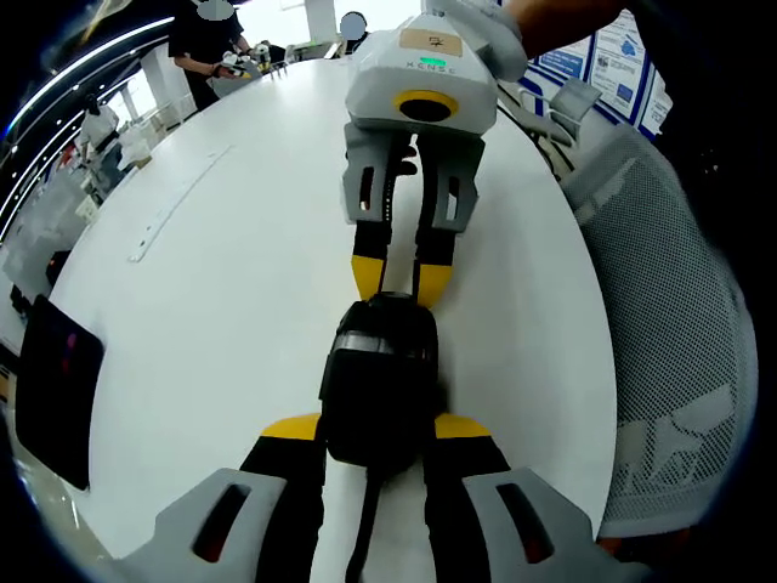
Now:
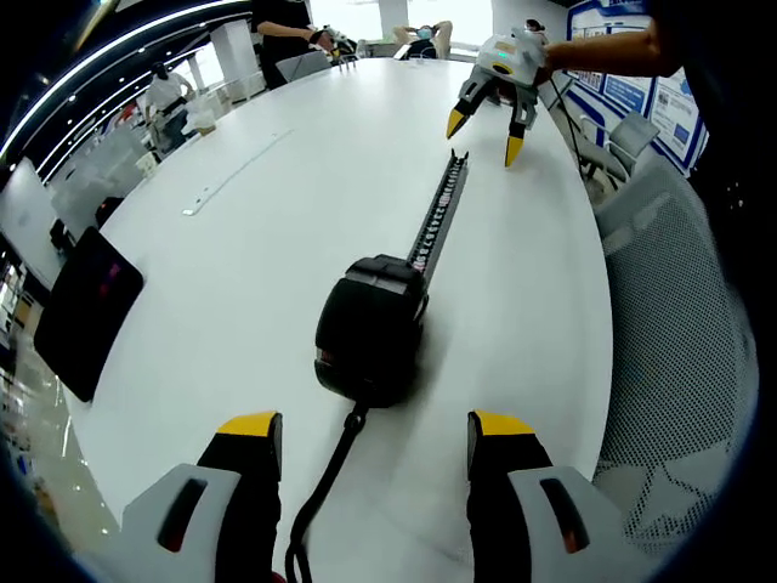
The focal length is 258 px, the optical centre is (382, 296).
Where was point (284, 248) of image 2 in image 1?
[243, 289]
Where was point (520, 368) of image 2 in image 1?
[527, 375]
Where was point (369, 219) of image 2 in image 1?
[332, 239]
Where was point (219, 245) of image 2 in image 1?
[171, 296]
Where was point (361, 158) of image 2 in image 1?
[308, 169]
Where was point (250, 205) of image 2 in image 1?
[196, 243]
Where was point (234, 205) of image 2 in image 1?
[179, 245]
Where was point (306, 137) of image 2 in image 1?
[245, 155]
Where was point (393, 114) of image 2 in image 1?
[334, 116]
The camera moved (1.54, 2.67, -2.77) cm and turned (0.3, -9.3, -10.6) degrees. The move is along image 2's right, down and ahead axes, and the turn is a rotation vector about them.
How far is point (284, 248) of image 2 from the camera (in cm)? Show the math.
In image 1: (243, 289)
Lens distortion: too large to triangulate
Estimated depth ≈ 26.2 cm
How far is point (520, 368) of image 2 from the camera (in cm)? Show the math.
In image 1: (527, 375)
Lens distortion: too large to triangulate
Estimated depth ≈ 18.0 cm
